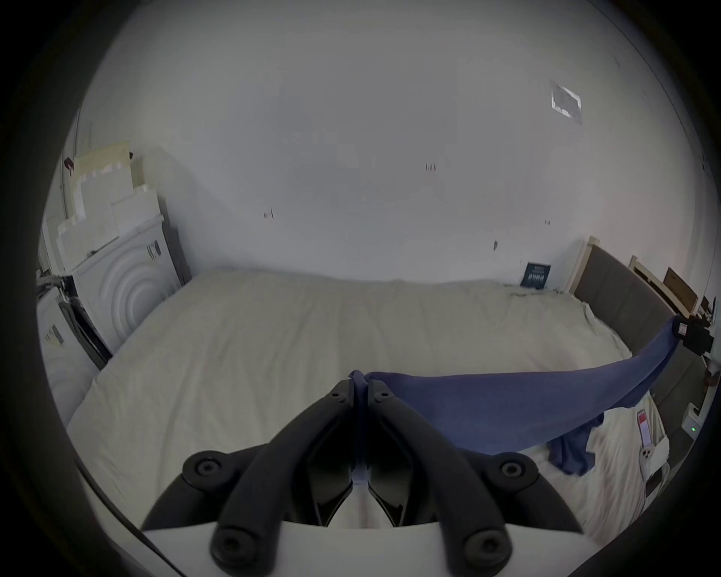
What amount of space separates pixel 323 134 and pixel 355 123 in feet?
0.404

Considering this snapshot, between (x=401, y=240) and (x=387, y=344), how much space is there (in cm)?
44.7

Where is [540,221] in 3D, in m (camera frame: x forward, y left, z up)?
(0.700, -0.802, 0.303)

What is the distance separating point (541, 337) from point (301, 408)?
2.468 feet

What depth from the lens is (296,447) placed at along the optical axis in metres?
0.055

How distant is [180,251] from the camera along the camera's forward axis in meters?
0.923

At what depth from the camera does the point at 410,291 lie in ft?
2.595

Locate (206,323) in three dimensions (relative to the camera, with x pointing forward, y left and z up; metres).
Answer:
(0.582, 0.515, -0.113)

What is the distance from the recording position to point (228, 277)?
33.49 inches

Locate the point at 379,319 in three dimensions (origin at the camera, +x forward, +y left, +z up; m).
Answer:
(0.643, -0.057, -0.093)

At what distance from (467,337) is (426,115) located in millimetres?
757

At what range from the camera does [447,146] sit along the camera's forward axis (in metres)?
0.613

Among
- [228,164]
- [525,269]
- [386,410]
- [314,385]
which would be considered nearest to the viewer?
[386,410]

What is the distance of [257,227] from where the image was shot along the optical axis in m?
0.840

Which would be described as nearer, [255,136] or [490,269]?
[255,136]

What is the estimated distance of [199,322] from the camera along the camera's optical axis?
22.84 inches

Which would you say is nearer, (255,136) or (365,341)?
(365,341)

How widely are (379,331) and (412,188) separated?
1.727ft

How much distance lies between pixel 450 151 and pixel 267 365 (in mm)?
895

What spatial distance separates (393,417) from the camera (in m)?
0.073

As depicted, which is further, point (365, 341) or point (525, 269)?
point (525, 269)

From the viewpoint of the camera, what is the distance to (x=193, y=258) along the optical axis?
95.2cm

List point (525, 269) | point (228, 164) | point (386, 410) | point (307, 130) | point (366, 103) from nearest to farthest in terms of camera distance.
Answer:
point (386, 410), point (366, 103), point (307, 130), point (228, 164), point (525, 269)
